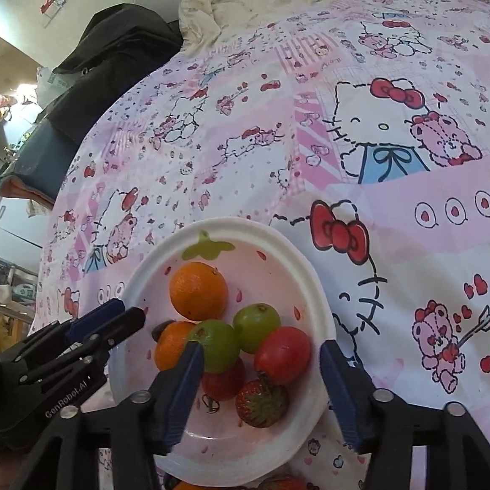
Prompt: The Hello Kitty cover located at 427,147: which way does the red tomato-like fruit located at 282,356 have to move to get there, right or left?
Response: Right.

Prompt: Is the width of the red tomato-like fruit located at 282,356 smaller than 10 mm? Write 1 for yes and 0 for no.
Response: 0

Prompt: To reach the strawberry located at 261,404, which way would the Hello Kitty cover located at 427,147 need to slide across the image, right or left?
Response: Left.

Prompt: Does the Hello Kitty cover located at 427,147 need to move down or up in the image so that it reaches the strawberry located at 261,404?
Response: Down.

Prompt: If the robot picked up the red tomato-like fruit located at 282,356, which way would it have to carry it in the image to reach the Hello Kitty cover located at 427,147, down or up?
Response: Up.

